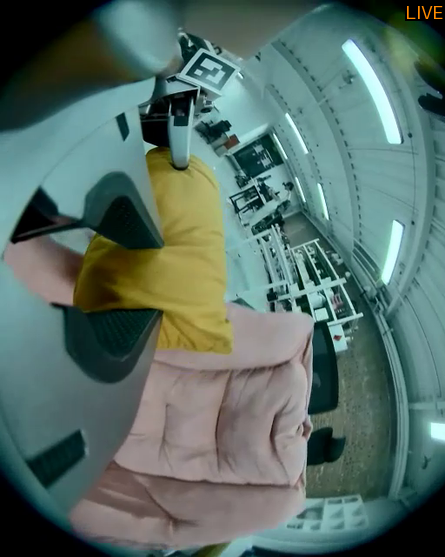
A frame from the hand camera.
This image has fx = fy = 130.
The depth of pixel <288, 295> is 10.1 ft.
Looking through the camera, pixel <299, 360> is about 0.9 ft away.
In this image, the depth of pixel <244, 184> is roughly 16.4 ft.
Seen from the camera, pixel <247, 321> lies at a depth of 0.9 ft.
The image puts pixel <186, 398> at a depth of 0.8 ft.
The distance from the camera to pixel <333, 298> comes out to 8.0 ft.
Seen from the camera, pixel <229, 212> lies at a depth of 8.8 ft.
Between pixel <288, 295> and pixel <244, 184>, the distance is 16.4 ft.
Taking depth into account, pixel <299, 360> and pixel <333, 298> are 10.1 ft apart.
